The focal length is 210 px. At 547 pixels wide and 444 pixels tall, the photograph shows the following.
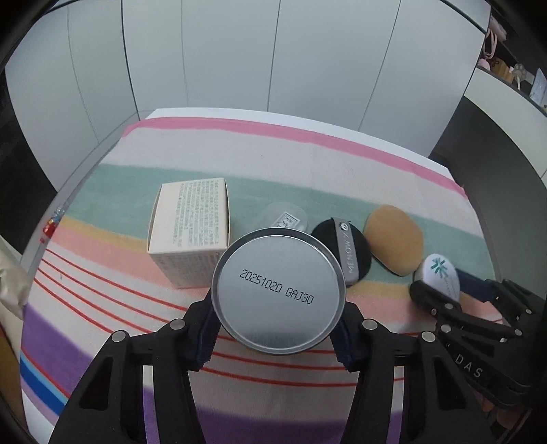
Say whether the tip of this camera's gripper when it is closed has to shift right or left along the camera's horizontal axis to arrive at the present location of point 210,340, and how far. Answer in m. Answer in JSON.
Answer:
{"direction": "left", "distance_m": 0.027}

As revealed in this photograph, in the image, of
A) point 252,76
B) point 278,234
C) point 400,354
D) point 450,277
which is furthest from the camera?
point 252,76

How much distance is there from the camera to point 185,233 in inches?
3.93

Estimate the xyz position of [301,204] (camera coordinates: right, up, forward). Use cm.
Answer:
(2.6, 2.3, 18.5)

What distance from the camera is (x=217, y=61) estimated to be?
740 mm

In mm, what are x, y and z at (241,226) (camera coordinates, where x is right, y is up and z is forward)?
(-24, 3, 166)

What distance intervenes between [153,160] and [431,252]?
1.048ft

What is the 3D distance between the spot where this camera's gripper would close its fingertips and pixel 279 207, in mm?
62

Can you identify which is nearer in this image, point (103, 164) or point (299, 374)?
point (299, 374)

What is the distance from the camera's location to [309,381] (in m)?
0.11

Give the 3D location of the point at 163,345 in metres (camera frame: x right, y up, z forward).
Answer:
(-0.040, -0.042, 0.061)

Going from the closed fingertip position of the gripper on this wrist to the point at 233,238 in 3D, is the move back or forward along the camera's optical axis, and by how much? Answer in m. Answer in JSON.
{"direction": "forward", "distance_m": 0.029}

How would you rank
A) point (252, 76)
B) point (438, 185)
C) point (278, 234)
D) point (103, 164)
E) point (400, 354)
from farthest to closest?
point (252, 76)
point (438, 185)
point (103, 164)
point (278, 234)
point (400, 354)

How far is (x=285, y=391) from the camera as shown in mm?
104

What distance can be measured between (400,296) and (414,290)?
0.01m

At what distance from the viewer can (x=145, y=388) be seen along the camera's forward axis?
9.1cm

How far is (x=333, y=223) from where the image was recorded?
159 mm

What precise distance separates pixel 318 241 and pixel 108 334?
157mm

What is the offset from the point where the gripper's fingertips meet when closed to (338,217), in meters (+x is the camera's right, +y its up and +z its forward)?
(0.060, 0.046, 0.052)

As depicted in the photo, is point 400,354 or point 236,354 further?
point 236,354

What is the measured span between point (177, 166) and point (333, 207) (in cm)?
16.4

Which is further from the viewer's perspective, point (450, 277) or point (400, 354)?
point (450, 277)

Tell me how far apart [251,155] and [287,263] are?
163mm

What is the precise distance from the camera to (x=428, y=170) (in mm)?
255

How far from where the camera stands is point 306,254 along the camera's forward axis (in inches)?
3.56

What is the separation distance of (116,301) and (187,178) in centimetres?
13.1

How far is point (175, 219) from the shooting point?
0.10m
